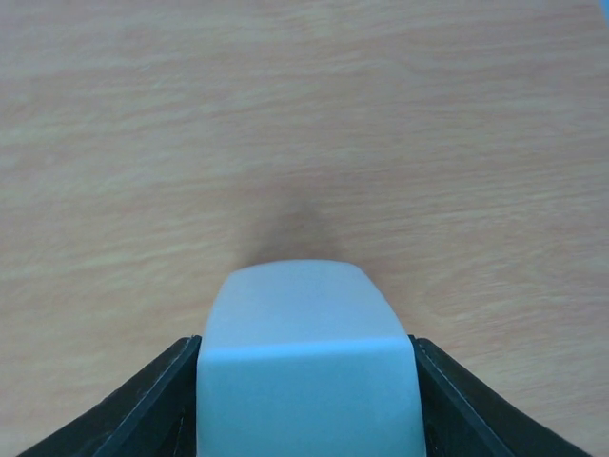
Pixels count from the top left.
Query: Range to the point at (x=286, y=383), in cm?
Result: approximately 6.8 cm
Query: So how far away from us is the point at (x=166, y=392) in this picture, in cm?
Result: approximately 6.9 cm
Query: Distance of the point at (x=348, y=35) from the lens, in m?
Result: approximately 0.316 m
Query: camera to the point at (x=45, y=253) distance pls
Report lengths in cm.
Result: approximately 26.4 cm
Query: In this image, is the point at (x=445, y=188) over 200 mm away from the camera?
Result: yep
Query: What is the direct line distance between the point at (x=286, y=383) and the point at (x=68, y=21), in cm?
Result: approximately 37.5 cm
